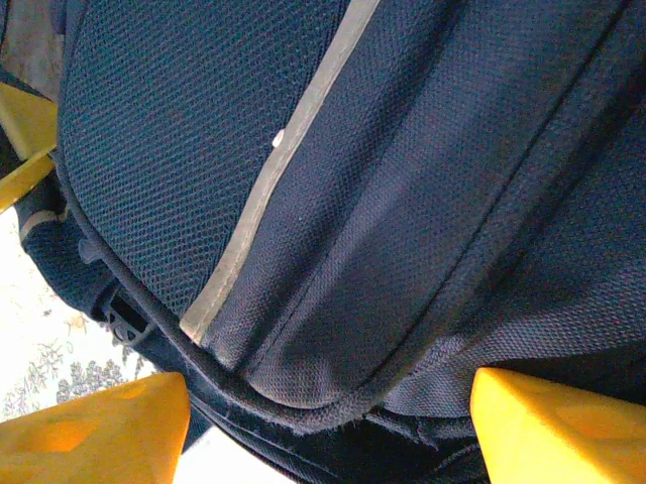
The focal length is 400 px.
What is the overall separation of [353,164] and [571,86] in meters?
0.043

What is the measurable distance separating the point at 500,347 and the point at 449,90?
0.186 feet

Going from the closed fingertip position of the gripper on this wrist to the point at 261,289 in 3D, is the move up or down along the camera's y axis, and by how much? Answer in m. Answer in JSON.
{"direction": "up", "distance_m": 0.024}

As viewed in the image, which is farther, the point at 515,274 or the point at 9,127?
the point at 9,127

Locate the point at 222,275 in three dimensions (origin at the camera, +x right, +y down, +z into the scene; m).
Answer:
(-0.027, 0.009, 0.104)

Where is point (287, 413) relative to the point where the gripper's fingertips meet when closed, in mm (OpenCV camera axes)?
(-11, 8, 5)

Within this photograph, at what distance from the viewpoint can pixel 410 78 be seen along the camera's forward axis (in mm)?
81

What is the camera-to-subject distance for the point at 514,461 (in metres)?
0.075

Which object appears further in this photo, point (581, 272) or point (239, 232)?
point (239, 232)

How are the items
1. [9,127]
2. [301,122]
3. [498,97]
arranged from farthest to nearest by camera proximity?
1. [9,127]
2. [301,122]
3. [498,97]

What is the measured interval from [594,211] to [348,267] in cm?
5.2

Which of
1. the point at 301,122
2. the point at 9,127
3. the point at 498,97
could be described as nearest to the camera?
the point at 498,97

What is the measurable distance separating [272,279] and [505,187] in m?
0.056

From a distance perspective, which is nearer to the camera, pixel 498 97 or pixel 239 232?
pixel 498 97

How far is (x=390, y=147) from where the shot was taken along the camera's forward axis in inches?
3.38

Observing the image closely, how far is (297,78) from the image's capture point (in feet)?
0.307

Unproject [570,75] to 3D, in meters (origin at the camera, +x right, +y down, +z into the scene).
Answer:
(0.043, -0.029, 0.068)

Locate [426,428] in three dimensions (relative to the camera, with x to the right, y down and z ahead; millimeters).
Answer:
(26, 49, 103)

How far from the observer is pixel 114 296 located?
188 mm

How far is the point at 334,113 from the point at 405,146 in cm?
1.8

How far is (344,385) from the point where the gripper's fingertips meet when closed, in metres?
0.004

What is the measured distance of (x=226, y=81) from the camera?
0.327ft

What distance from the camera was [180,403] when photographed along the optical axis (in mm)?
89

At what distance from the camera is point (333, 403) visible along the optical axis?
9.5 centimetres

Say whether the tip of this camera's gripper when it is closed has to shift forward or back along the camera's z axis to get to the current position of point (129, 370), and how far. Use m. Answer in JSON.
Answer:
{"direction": "forward", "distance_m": 0.131}

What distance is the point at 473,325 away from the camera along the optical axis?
0.088 meters

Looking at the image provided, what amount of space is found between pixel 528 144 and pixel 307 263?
5.3cm
